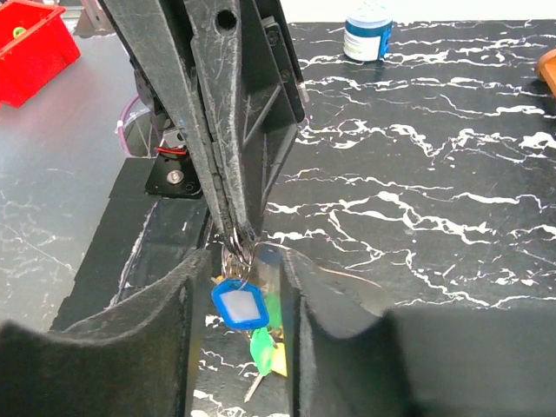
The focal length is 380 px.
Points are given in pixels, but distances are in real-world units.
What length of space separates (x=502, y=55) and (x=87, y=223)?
1.930 feet

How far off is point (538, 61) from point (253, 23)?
478 millimetres

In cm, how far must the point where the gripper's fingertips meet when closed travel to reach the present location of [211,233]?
25.7

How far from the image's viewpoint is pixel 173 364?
0.092 metres

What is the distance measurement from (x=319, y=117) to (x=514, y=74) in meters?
0.268

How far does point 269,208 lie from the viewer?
16.18 inches

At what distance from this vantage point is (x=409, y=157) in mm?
439

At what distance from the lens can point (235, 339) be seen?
0.331m

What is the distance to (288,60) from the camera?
6.91 inches

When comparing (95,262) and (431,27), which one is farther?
(431,27)

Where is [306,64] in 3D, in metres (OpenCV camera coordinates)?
(0.041, -0.211, 0.557)

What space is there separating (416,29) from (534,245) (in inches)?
15.12

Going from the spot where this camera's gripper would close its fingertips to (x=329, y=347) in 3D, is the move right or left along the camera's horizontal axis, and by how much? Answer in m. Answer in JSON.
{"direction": "right", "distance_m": 0.022}

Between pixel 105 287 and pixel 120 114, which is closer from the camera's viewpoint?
pixel 105 287

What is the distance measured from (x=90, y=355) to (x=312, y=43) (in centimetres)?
61.2

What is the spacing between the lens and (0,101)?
20.83 inches

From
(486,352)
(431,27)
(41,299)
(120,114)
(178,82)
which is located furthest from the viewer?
(431,27)

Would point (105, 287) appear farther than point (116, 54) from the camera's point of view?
No

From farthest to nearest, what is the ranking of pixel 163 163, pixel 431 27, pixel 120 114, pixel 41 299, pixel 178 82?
pixel 431 27, pixel 120 114, pixel 163 163, pixel 41 299, pixel 178 82

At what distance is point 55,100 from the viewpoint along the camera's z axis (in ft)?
1.832

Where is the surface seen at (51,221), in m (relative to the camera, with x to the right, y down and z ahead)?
(-0.261, 0.016, 0.422)

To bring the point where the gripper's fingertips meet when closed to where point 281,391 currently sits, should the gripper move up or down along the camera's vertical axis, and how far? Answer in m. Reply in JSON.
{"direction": "down", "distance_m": 0.130}

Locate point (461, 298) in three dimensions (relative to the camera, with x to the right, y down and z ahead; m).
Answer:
(0.163, 0.080, 0.339)

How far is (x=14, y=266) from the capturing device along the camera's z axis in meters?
0.391

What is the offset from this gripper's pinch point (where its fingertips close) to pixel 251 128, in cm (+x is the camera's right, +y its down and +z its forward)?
(0.3, -5.1, 0.3)

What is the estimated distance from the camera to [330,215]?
1.312ft

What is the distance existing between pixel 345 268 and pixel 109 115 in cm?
39.5
